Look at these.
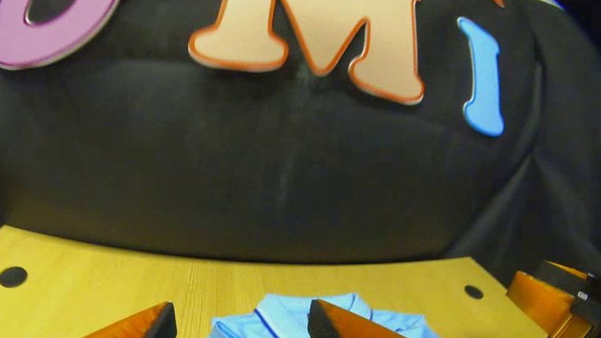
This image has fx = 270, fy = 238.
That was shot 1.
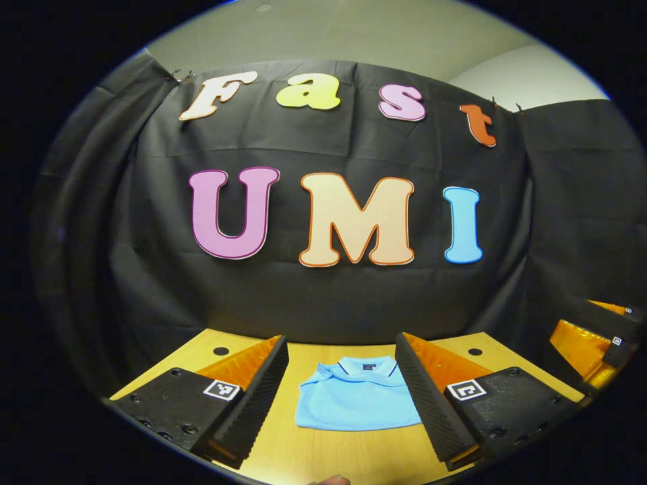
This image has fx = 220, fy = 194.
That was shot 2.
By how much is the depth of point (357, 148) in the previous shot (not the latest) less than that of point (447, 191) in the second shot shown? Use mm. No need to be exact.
222 mm.
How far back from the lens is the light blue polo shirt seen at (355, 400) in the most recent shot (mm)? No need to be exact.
359 mm.
